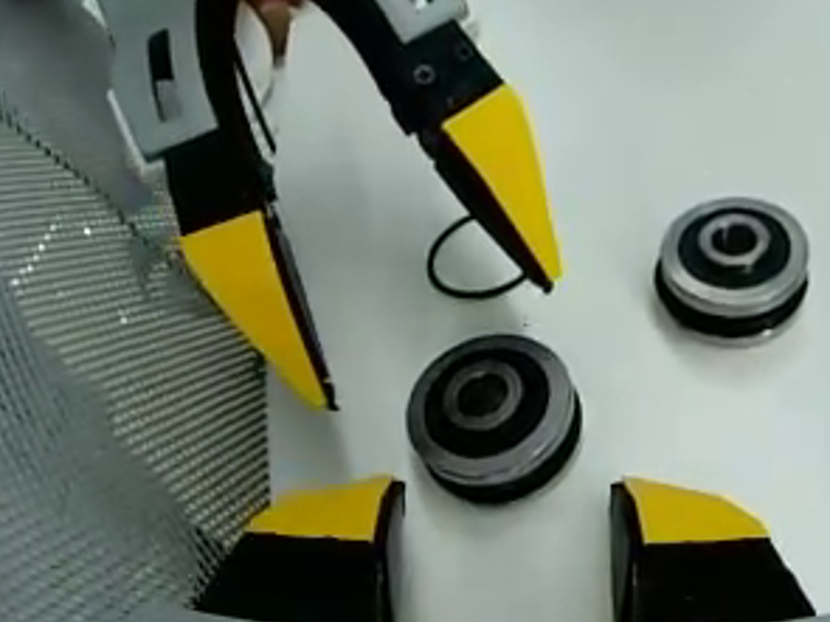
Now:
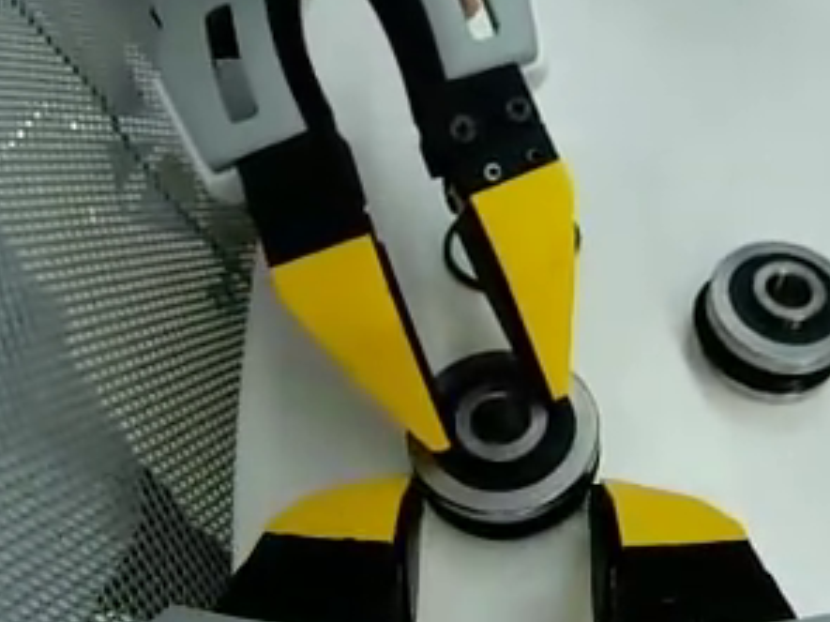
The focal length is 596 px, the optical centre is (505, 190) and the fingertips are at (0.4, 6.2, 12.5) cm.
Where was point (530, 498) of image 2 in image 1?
[517, 458]
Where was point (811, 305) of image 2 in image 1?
[758, 249]
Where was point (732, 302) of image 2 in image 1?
[683, 261]
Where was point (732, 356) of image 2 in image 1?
[691, 309]
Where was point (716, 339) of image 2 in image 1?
[674, 297]
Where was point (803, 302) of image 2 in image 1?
[750, 248]
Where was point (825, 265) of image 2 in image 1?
[769, 210]
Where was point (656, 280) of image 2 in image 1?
[619, 255]
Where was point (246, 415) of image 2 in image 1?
[275, 472]
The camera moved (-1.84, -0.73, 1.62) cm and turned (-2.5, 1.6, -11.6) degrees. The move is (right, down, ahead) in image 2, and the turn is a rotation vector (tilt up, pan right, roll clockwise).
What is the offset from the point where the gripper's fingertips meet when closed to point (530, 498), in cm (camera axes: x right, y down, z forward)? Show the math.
In image 1: (517, 458)
Lens distortion: too large to triangulate
Depth ~ 10.7 cm
Right of the camera ~ 0.5 cm
Down from the camera ~ 6.1 cm
From the fingertips = (right, down, depth) - fingertips = (0.5, 6.1, 10.7) - (0.4, 6.2, 12.5) = (0.1, -0.1, -1.8) cm
Is that point where the fingertips would close? yes
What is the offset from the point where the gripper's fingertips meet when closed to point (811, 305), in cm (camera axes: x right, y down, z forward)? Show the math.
In image 1: (758, 249)
Lens distortion: too large to triangulate
Depth ~ 13.1 cm
Right of the camera ~ 7.5 cm
Down from the camera ~ 2.8 cm
From the fingertips = (right, down, depth) - fingertips = (7.5, 2.8, 13.1) - (0.4, 6.2, 12.5) = (7.1, -3.4, 0.6) cm
Is that point where the fingertips would close? no
